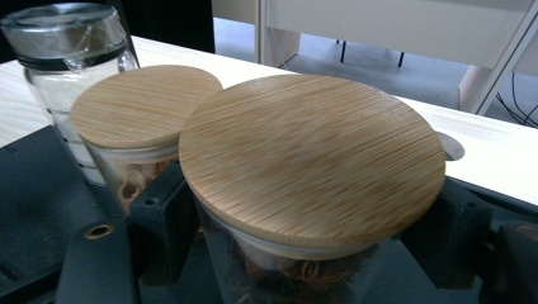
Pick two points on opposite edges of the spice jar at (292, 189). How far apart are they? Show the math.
True size ≈ 5.5 cm
Edges: (192, 189), (439, 189)
Apparent size = 439 − 192 = 247 px
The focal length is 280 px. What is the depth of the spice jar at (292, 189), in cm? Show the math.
Distance from the camera = focal length × true size / apparent size = 280 × 5.5 / 247 = 6.2 cm
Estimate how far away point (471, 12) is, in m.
1.250
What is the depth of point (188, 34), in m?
1.156
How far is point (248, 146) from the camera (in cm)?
7.0
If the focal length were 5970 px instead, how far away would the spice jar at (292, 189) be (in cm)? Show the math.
Distance from the camera = focal length × true size / apparent size = 5970 × 5.5 / 247 = 132.9 cm
